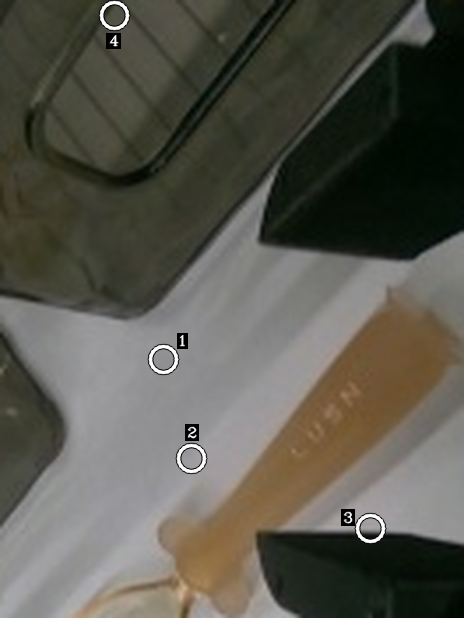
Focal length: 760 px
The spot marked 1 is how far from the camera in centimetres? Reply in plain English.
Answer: In this image, the depth of the spot marked 1 is roughly 18.5 centimetres.
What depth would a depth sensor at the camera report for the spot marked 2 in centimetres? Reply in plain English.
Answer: The distance between the lens and the spot marked 2 is 17.8 centimetres.
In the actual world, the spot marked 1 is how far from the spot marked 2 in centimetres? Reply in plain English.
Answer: The straight-line distance between the spot marked 1 and the spot marked 2 is 2.5 centimetres.
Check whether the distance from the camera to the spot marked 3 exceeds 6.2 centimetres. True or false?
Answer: true
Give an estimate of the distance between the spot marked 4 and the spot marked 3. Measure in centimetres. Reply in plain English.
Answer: The Euclidean distance from the spot marked 4 to the spot marked 3 measures 13.7 centimetres.
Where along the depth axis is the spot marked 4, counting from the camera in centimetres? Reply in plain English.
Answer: The range from the camera to the spot marked 4 is 20.3 centimetres.
